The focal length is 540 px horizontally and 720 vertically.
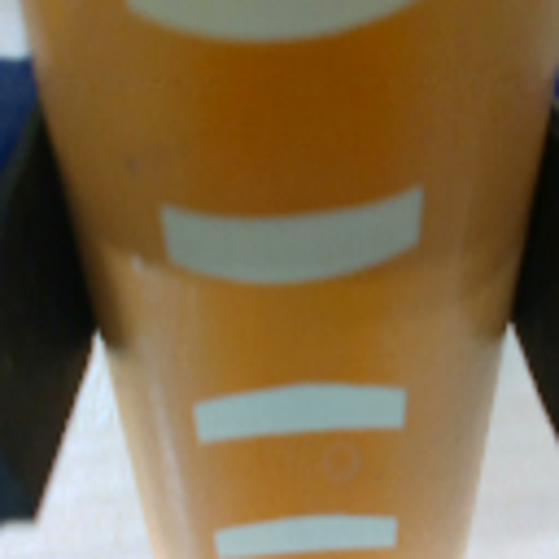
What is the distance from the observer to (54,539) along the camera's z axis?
0.11 m

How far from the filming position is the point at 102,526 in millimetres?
107

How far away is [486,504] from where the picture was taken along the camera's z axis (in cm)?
10.6

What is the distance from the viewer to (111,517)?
0.11 metres

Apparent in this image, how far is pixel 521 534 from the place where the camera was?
0.11 metres

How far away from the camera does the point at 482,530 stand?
11.0 cm

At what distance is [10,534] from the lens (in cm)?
10.8

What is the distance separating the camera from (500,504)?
0.11 m

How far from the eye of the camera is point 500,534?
11.0cm
